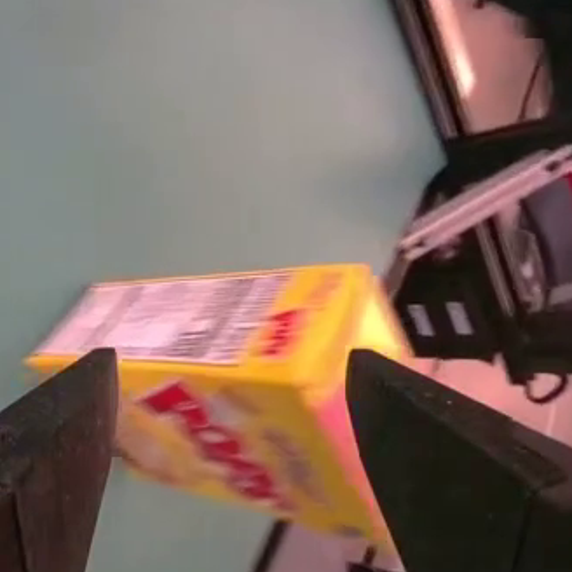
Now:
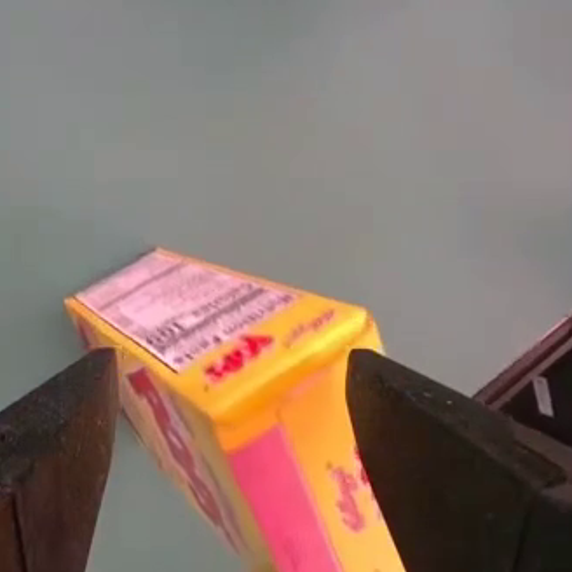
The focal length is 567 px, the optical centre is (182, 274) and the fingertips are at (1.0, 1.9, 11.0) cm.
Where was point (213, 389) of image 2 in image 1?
[286, 362]
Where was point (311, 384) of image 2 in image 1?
[354, 332]
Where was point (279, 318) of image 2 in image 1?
[293, 293]
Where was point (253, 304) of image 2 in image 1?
[254, 292]
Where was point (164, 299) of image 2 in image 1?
[158, 317]
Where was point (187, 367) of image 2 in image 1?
[241, 357]
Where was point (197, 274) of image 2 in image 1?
[167, 289]
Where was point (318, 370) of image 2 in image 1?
[356, 317]
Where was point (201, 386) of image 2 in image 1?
[271, 364]
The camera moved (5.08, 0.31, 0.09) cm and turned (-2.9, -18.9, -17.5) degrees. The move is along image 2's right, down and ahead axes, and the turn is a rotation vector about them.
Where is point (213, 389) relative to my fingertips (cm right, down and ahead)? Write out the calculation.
Same point in image 1: (286, 362)
Lens distortion: small
Corrected for the turn = (286, 362) rotated by (2.9, 18.9, 17.5) degrees = (463, 402)
Disparity in x = 463 - 213 = 250 px
Pixels from centre = 463 - 182 = 281 px
Depth = (focal length × move right - pixels from centre × move ahead) / disparity = (567 × 5.08 - 281 × 0.09) / 250 = (2880.36 - 25.29) / 250 = 2855.07 / 250 = 11.4 cm
Right of the camera = (x - centre x) × depth / focal length = (213 - 182) × 11.4 / 567 = 0.6 cm
Down from the camera = (y - centre y) × depth / focal length = (389 - 274) × 11.4 / 567 = 2.3 cm
From the fingertips = (right, down, depth) - fingertips = (0.6, 2.3, 11.4) - (1.0, 1.9, 11.0) = (-0.4, 0.4, 0.4) cm
Between the fingers? yes
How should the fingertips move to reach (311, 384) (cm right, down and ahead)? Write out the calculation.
Same point in image 1: (354, 332)
Lens distortion: small
Corrected for the turn = (354, 332) rotated by (2.9, 18.9, 17.5) degrees = (558, 399)
Disparity in x = 558 - 311 = 247 px
Pixels from centre = 558 - 182 = 376 px
Depth = (focal length × move right - pixels from centre × move ahead) / disparity = (567 × 5.08 - 376 × 0.09) / 247 = (2880.36 - 33.84) / 247 = 2846.52 / 247 = 11.5 cm
Right of the camera = (x - centre x) × depth / focal length = (311 - 182) × 11.5 / 567 = 2.6 cm
Down from the camera = (y - centre y) × depth / focal length = (384 - 274) × 11.5 / 567 = 2.2 cm
From the fingertips = (right, down, depth) - fingertips = (2.6, 2.2, 11.5) - (1.0, 1.9, 11.0) = (1.6, 0.3, 0.5) cm
Between the fingers? yes
